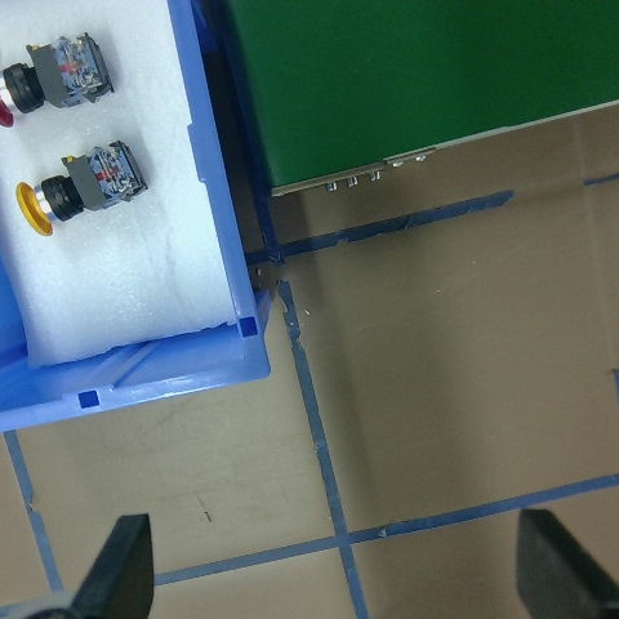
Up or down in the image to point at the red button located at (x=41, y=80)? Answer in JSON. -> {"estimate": "up"}
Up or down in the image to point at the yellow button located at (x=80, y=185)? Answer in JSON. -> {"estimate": "up"}
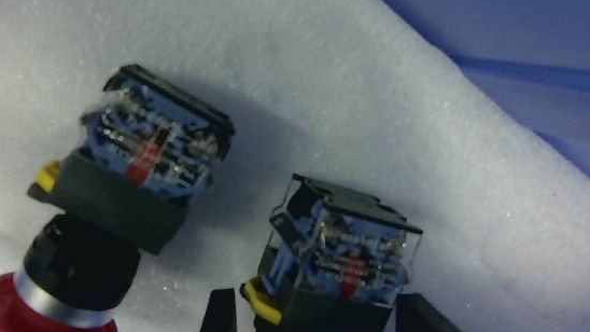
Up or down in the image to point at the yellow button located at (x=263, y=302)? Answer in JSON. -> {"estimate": "up"}
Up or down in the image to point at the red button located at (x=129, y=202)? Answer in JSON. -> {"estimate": "up"}
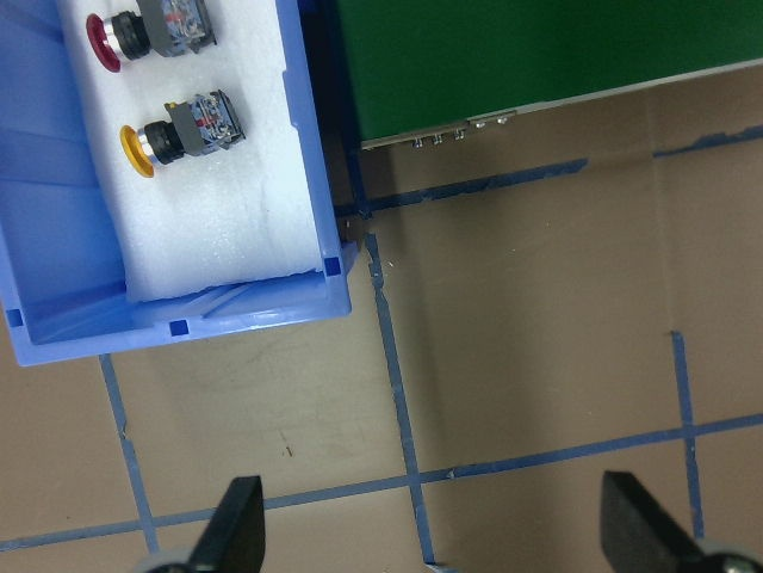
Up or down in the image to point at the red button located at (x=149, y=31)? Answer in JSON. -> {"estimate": "up"}
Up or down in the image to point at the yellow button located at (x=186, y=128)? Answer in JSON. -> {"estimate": "up"}
